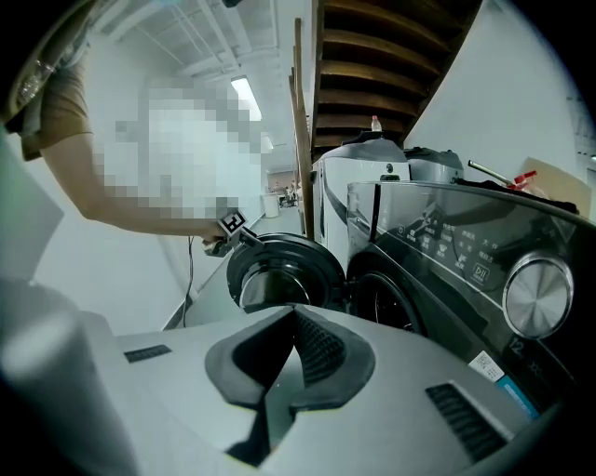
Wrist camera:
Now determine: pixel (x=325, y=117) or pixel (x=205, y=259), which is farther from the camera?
Pixel (x=205, y=259).

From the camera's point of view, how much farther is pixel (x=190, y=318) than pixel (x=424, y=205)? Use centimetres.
76.9 centimetres.

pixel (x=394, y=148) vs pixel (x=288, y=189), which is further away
Pixel (x=288, y=189).

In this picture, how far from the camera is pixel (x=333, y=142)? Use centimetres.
148.2 centimetres.

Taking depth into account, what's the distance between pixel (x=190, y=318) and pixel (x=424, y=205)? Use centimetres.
150.3 centimetres.

